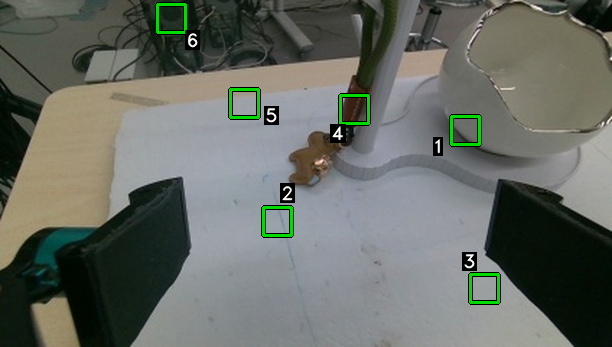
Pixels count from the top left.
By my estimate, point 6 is 125 centimeters from the camera.
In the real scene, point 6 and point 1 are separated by 132 centimeters, point to point.
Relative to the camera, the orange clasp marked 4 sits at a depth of 23 centimeters.
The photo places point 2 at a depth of 25 centimeters.
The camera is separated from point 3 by 22 centimeters.
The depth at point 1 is 27 centimeters.
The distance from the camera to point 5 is 33 centimeters.
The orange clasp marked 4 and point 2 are 10 centimeters apart.
